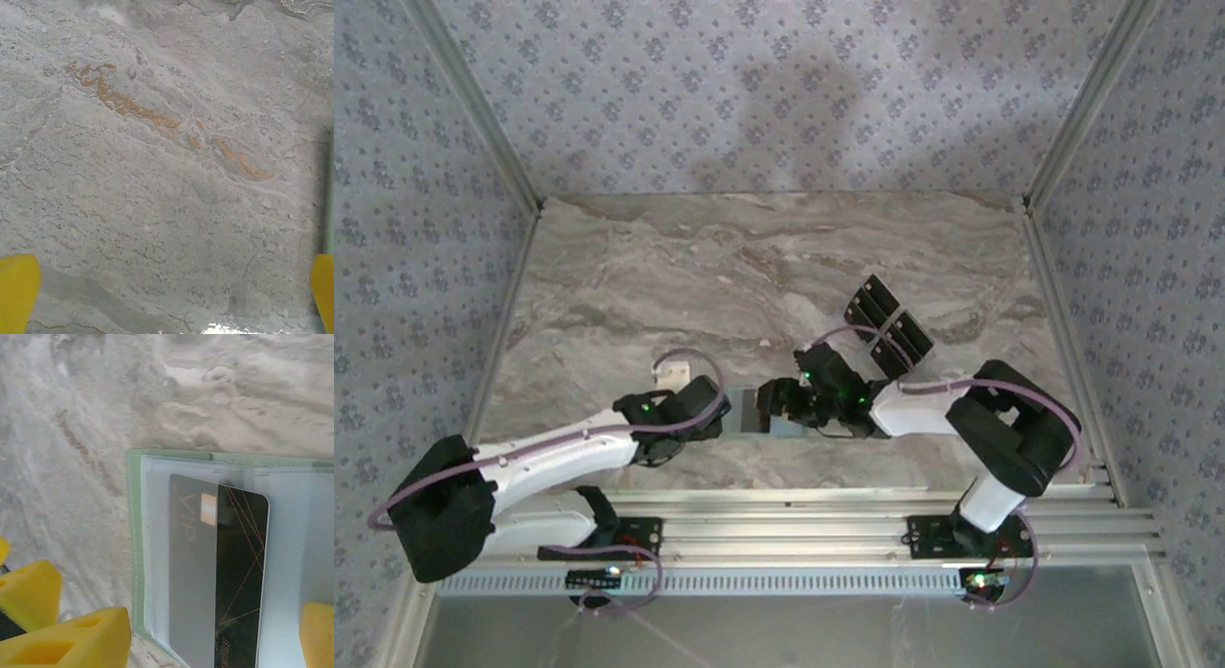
Determine whether the card holder at (299, 527) is positioned to the right of the gripper in the frame.
yep
How far is the card holder at (299, 527) from where the picture was taken, in centimetres?
roughly 9.6 cm
Compute the up-down displacement of the card holder at (299, 527) from the gripper's pointing axis in the gripper's own frame. [centimetres]
up by 2.4 cm
